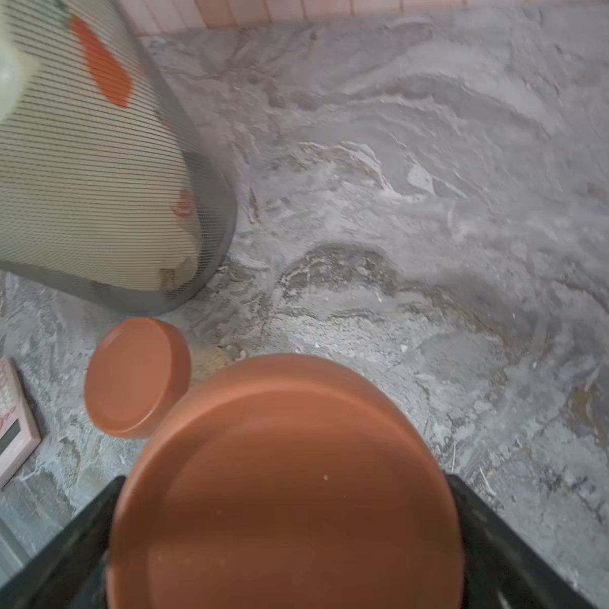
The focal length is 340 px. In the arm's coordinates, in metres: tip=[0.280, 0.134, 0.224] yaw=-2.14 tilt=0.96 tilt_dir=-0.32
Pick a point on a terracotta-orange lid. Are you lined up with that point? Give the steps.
Terracotta-orange lid: at (284, 507)
Going straight down, the gripper lands at: (290, 496)
Error right in the image ≈ 0.005 m
Error up in the image ≈ -0.002 m
Image right, in the arm's axes = (cos(yaw), sin(yaw)) = (cos(-2.14), sin(-2.14)) = (-0.539, -0.842)
Image up, in the arm's axes = (-sin(yaw), cos(yaw)) = (0.842, -0.539)
Move = error right × image right + error up × image up = 0.005 × (-0.539, -0.842) + (-0.002) × (0.842, -0.539) = (-0.004, -0.003) m
New position = tip + move = (0.280, 0.134) + (-0.004, -0.003) = (0.276, 0.131) m
Distance to move = √((-0.004)² + (-0.003)²) = 0.005 m
Lined up (within 0.02 m)? 0.005 < 0.02, so yes
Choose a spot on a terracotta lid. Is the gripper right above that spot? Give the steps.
Terracotta lid: at (136, 375)
Going straight down, the gripper lands at: (290, 496)
Error right in the image ≈ -0.152 m
Error up in the image ≈ 0.067 m
Image right, in the arm's axes = (cos(yaw), sin(yaw)) = (cos(-2.14), sin(-2.14)) = (-0.539, -0.842)
Image up, in the arm's axes = (-sin(yaw), cos(yaw)) = (0.842, -0.539)
Move = error right × image right + error up × image up = -0.152 × (-0.539, -0.842) + 0.067 × (0.842, -0.539) = (0.138, 0.092) m
New position = tip + move = (0.280, 0.134) + (0.138, 0.092) = (0.418, 0.226) m
Distance to move = √(0.138² + 0.092²) = 0.166 m
Lined up (within 0.02 m)? 0.166 ≥ 0.02, so no
